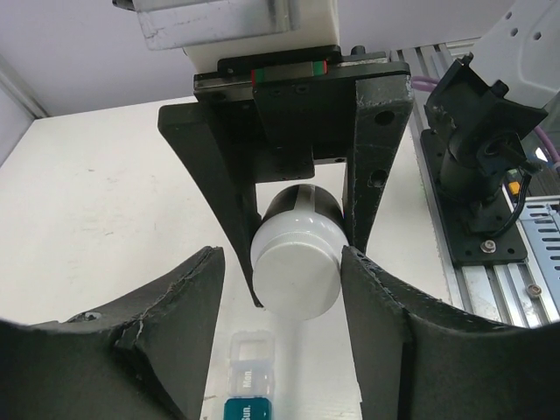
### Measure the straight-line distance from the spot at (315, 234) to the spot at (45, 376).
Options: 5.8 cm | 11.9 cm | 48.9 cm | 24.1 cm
11.9 cm

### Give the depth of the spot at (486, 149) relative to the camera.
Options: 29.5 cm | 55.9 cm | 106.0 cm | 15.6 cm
29.5 cm

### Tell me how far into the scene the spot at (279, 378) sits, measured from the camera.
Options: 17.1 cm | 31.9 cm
31.9 cm

